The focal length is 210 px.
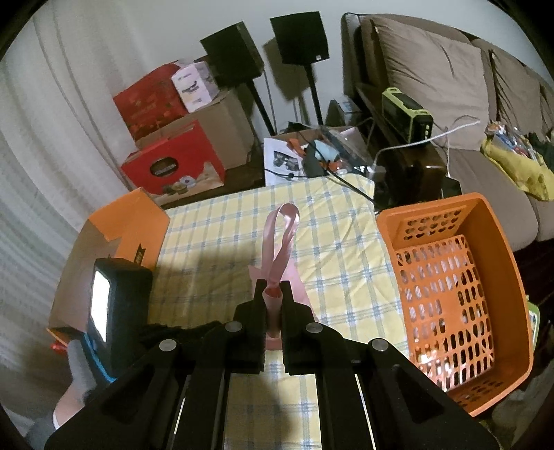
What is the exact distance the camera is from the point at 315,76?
784 millimetres

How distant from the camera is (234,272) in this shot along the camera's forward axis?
0.279 meters

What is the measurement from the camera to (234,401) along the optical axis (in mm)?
173

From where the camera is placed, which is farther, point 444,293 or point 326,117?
point 326,117

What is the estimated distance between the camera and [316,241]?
274mm

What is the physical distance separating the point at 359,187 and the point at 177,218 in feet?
1.101

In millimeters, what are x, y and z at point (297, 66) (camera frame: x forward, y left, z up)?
(752, -118, 735)

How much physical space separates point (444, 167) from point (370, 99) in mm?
406

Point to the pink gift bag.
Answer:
[277,277]

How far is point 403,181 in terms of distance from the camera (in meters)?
0.379

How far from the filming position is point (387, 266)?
220mm

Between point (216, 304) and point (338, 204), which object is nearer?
point (216, 304)

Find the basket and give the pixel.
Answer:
(499, 242)

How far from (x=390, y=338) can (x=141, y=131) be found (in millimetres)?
861

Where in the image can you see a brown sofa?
[433,76]

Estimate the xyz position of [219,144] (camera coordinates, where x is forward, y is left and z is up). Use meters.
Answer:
(0.671, 0.176, 0.291)

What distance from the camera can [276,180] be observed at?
585 mm

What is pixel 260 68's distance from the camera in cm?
57.2

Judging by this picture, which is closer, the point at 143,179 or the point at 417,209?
the point at 417,209

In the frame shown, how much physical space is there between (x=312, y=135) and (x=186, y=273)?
1.957 feet

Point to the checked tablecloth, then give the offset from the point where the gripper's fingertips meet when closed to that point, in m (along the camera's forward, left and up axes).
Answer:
[222,242], offset (0.189, 0.076, 0.016)
